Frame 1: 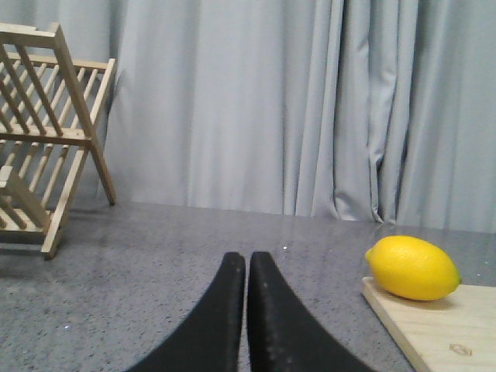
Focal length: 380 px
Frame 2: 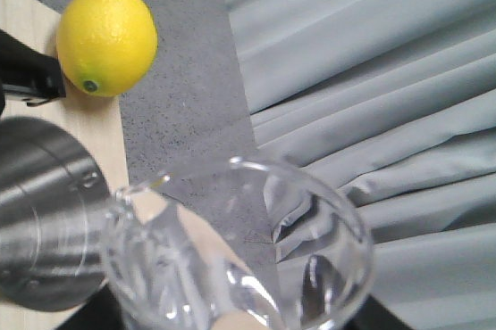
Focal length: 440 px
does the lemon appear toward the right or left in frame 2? left
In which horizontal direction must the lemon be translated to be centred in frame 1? left
